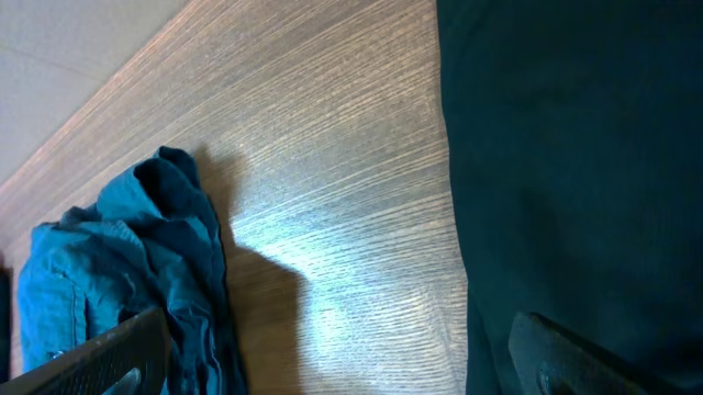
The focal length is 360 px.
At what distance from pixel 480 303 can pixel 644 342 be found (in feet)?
0.193

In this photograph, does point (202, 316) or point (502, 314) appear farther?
point (202, 316)

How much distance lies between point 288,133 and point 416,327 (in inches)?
5.75

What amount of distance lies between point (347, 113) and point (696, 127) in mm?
158

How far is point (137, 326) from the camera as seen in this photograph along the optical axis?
8.0cm

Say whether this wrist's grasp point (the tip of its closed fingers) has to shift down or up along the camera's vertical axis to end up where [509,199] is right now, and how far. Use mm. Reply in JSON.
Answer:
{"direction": "up", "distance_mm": 34}

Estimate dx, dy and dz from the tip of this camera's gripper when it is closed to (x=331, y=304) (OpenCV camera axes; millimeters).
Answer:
(-10, 30, 119)

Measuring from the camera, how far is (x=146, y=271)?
233 mm

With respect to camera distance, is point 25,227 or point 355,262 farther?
point 25,227

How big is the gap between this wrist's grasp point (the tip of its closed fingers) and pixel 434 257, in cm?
10.0

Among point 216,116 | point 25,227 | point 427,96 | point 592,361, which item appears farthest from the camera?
point 25,227

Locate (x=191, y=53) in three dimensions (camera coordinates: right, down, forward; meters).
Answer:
(-0.135, -0.123, 0.305)

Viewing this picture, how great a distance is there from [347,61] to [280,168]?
8.2 cm

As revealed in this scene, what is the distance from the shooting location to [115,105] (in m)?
0.365

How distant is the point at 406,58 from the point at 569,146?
0.097m

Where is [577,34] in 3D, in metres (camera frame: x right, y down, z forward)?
(0.099, -0.070, 0.152)

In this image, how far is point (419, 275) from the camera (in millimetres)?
188

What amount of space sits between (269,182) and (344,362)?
0.410 feet

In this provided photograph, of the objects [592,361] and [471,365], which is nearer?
[592,361]

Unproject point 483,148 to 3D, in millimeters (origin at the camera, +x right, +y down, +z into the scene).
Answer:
(64, -22, 167)

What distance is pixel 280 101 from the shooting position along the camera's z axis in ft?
0.810

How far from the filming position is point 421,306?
18.6cm

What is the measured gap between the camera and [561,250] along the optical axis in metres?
0.148

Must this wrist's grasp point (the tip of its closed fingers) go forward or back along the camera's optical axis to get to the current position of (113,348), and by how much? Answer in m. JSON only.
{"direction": "back", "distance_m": 0.024}

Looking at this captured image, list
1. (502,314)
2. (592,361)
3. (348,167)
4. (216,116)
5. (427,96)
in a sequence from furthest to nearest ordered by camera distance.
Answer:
1. (216,116)
2. (348,167)
3. (427,96)
4. (502,314)
5. (592,361)

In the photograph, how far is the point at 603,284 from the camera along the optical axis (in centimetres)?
14.0

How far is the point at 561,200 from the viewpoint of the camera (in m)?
0.150
